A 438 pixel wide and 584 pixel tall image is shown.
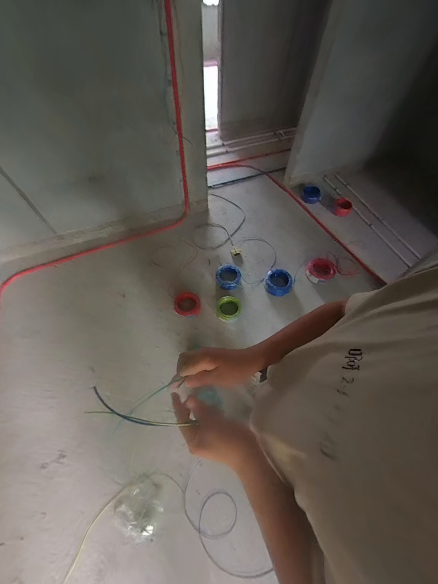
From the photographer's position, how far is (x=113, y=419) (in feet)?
4.480

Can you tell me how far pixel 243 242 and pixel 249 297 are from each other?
0.552 m

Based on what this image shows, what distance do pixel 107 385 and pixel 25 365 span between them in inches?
22.40

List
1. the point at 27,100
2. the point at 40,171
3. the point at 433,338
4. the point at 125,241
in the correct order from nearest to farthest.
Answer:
the point at 433,338
the point at 27,100
the point at 40,171
the point at 125,241

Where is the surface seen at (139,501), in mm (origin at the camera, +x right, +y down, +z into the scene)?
(-398, 1054, 1158)

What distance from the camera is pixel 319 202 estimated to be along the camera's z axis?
2.225 metres

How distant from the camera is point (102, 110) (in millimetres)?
1388

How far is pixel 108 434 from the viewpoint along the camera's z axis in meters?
1.322

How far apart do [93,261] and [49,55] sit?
1209mm

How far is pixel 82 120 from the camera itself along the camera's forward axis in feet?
4.652

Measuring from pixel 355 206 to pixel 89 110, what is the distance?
7.450ft

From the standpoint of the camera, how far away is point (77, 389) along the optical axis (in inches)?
55.00

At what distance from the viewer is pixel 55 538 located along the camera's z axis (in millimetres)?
1090

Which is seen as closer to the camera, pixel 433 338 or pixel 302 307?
pixel 433 338

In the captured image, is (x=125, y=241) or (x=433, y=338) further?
(x=125, y=241)

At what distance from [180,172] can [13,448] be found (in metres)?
2.093

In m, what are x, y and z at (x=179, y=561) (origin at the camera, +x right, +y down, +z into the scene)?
(-0.185, 1.266, 1.080)

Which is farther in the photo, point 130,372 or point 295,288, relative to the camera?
point 295,288

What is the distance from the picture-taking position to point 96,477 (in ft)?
3.957

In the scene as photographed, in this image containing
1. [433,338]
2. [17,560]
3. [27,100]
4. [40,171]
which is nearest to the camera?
[433,338]

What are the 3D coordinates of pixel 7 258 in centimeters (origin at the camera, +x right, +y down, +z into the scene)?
(-171.2, -27.1, 186.4)

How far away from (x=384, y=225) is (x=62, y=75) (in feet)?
8.529

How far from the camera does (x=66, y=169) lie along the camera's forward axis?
1592 mm
